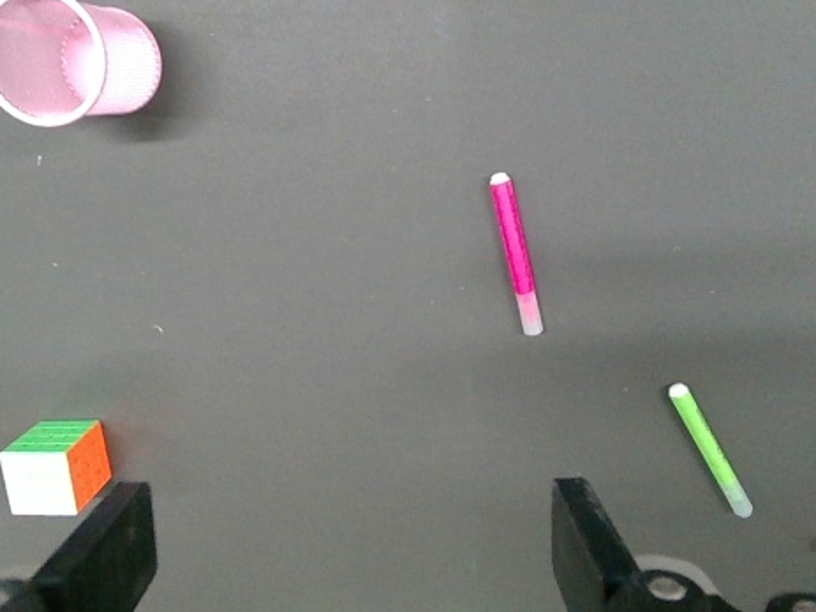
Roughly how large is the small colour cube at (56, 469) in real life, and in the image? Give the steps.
Actual size ~ 8.5 cm
Opposite edges: (48, 422), (64, 516)
Size in the image = sqrt((64 - 48)**2 + (516 - 422)**2) = 95 px
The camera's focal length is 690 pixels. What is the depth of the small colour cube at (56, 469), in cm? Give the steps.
Distance from the camera = focal length * actual size / size in the image = 690 * 8.5 / 95 = 61.7 cm
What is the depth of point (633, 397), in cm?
56.6
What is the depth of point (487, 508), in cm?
60.6
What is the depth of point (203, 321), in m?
0.587
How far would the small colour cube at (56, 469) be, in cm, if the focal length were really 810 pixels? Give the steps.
Distance from the camera = focal length * actual size / size in the image = 810 * 8.5 / 95 = 72.5 cm
